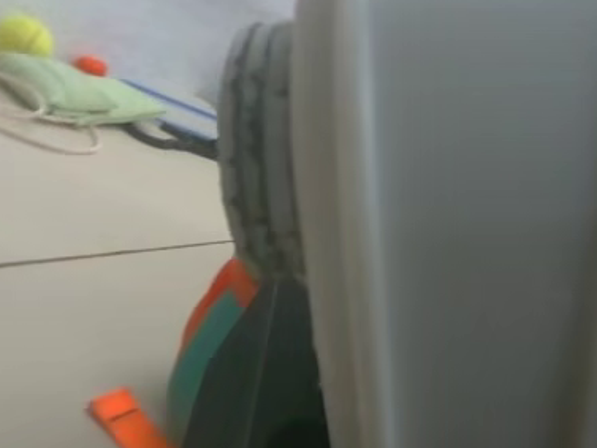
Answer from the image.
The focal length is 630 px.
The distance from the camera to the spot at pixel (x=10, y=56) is 67.0 cm.
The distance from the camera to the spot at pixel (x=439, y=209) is 5.4 cm.
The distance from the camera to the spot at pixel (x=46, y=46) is 75.2 cm.
